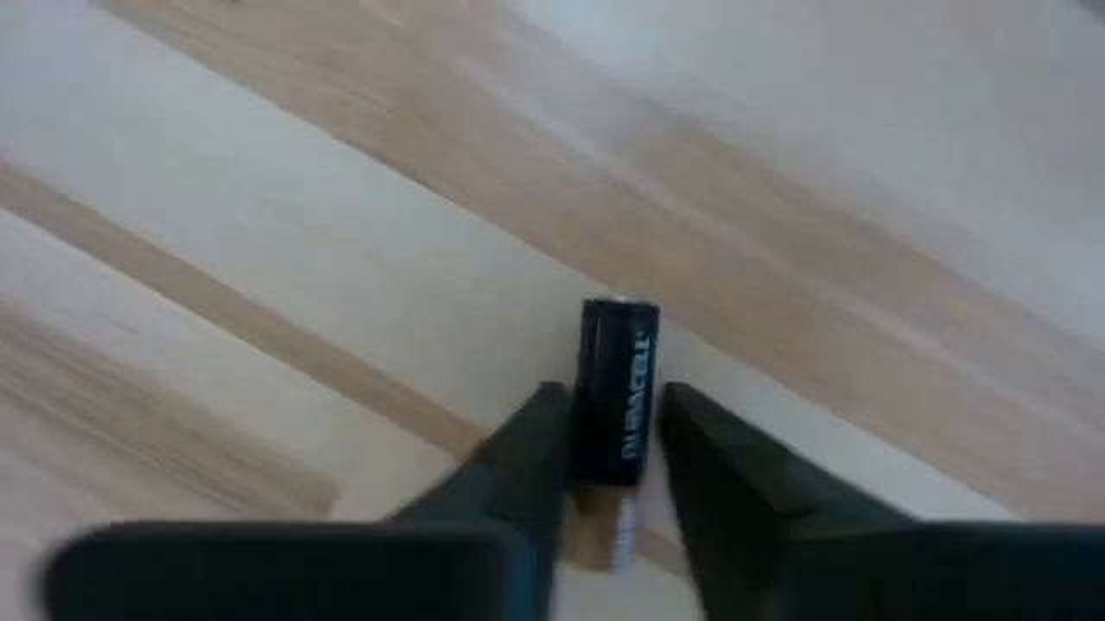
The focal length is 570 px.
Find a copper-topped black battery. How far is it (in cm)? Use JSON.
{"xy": [612, 399], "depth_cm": 8.5}
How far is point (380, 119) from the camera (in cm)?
9.0
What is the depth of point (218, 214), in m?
0.09
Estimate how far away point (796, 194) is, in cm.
9.1
